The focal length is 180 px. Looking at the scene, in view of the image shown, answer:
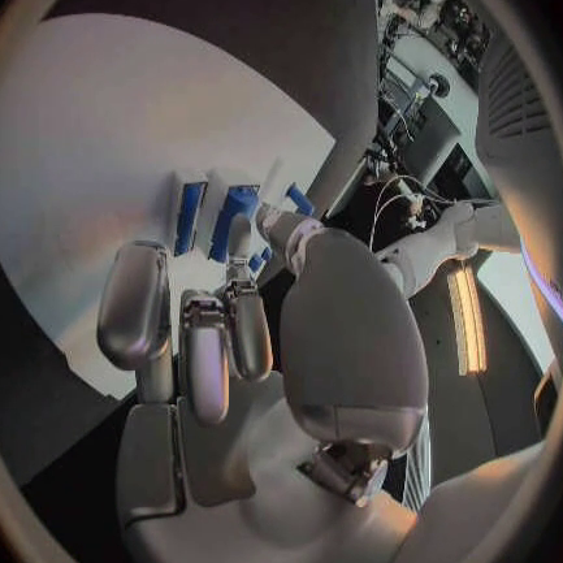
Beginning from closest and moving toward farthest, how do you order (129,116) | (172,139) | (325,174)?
(129,116), (172,139), (325,174)

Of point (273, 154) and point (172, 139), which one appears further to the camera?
point (273, 154)

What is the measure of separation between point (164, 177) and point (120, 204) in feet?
0.10

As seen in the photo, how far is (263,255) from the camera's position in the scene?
1.036 feet

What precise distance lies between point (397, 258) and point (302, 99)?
0.35 metres

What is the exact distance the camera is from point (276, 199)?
0.737 feet

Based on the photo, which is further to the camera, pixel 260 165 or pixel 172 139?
pixel 260 165

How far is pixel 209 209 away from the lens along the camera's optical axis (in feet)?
0.39

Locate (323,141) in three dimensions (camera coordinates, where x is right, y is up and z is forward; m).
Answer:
(0.065, 0.166, 0.224)

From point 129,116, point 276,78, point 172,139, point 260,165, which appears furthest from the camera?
point 260,165

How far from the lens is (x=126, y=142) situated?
51 mm

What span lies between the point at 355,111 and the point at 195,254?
326mm

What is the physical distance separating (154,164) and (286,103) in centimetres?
11.5

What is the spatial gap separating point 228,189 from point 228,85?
0.186ft

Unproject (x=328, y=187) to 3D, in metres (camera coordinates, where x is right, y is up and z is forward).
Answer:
(0.131, 0.203, 0.443)

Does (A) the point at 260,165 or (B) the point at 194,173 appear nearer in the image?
(B) the point at 194,173

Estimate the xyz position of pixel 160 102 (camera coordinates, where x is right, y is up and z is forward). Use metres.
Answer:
(-0.057, 0.069, 0.053)

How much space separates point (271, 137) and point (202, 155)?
71 millimetres

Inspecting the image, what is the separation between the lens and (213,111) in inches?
3.14

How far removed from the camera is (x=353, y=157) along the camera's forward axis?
0.45m

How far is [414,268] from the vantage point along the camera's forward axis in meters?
0.35

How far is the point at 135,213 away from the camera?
0.08m

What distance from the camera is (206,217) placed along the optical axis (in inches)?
4.86
